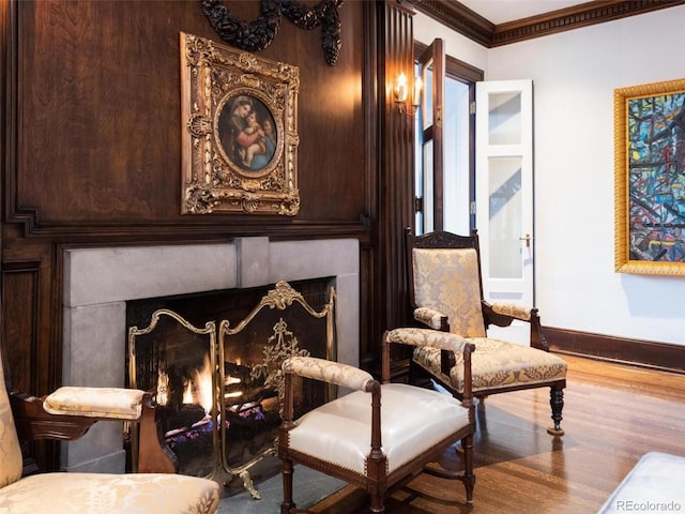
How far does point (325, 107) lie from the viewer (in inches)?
113

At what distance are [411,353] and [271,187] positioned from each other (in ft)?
4.23

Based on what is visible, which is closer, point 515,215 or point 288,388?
point 288,388

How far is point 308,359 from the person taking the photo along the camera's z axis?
197 centimetres

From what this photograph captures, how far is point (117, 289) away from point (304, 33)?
1.62 meters

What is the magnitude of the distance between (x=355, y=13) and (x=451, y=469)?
8.18ft

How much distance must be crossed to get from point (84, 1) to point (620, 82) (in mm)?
3937

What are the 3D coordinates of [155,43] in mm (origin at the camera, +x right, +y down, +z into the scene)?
(-739, -844, 2109)

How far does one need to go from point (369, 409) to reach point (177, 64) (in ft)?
5.16

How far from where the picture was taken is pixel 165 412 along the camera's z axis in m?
2.12

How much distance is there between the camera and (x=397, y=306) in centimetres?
327

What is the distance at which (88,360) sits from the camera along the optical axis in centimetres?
187

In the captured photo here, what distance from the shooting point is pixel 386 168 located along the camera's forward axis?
3.18 metres

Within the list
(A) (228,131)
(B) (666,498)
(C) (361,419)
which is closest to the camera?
(B) (666,498)

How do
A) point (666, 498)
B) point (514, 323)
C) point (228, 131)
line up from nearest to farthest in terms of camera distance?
point (666, 498) < point (228, 131) < point (514, 323)

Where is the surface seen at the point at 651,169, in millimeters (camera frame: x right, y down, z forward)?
(2377, -671, 4105)

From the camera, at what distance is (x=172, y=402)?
214 centimetres

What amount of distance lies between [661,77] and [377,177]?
8.33ft

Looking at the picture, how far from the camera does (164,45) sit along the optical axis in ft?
7.02

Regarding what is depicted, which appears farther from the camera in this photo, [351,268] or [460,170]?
[460,170]

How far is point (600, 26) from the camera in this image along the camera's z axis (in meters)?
4.32

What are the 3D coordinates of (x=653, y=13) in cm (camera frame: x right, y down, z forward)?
(237, -186, 407)
